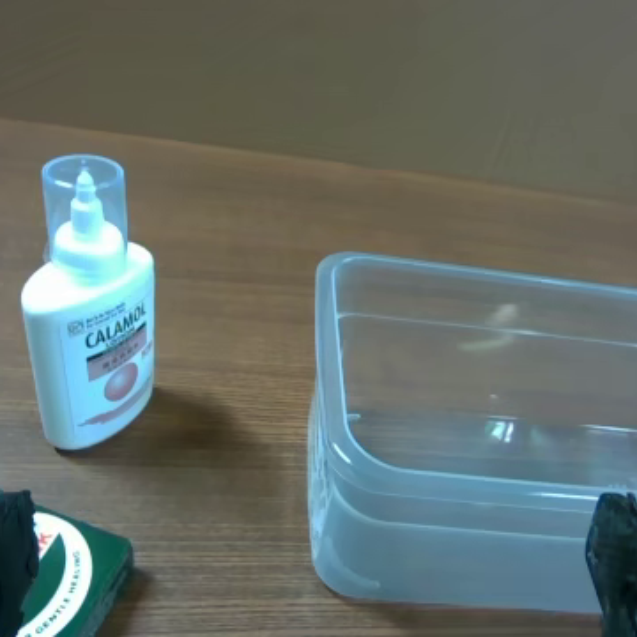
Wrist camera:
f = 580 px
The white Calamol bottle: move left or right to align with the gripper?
right

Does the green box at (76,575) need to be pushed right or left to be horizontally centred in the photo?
right

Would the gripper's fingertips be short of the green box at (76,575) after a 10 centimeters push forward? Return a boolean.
false

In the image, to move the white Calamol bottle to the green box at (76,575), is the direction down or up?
down

